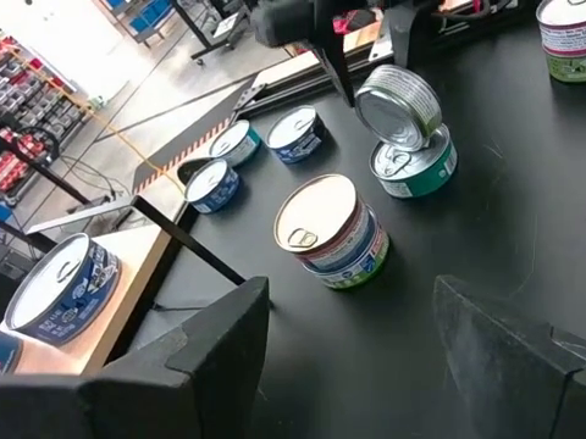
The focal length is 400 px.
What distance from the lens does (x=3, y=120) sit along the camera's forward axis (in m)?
2.680

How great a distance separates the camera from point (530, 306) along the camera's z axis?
270mm

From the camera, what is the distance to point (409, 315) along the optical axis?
1.051 feet

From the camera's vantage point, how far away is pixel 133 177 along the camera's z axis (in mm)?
3431

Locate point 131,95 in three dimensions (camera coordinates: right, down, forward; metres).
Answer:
(-2.110, -1.623, 5.305)

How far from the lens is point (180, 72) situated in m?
4.730

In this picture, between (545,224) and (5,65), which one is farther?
(5,65)

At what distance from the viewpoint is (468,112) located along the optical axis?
42.9cm

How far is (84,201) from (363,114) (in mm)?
3447

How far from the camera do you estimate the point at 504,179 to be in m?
0.347

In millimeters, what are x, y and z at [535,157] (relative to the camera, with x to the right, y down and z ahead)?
(219, -56, 343)

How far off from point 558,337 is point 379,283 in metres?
0.296

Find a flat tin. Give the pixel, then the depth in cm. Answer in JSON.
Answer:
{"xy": [414, 170], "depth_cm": 37.7}

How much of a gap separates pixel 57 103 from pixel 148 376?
616.0 cm

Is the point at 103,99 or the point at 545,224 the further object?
the point at 103,99

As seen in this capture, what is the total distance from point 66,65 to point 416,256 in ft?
19.802

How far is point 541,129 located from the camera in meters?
0.357

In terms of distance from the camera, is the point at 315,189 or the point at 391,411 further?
the point at 315,189
